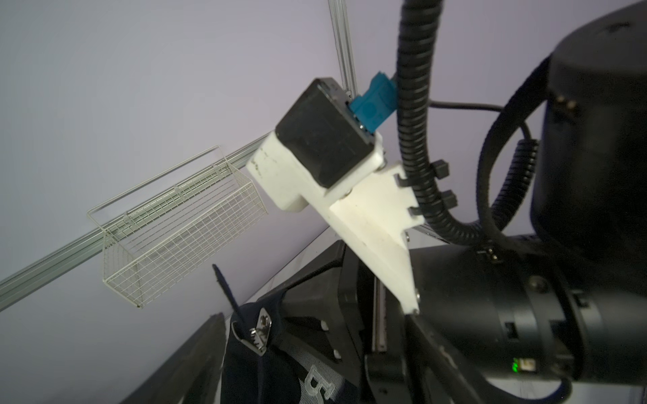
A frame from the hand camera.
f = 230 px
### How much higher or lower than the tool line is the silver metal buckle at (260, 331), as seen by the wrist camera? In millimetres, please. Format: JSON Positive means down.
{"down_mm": 39}

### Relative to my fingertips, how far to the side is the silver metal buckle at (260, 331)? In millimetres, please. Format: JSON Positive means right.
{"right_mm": -35}

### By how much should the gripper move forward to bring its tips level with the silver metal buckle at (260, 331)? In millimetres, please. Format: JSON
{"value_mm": 25}

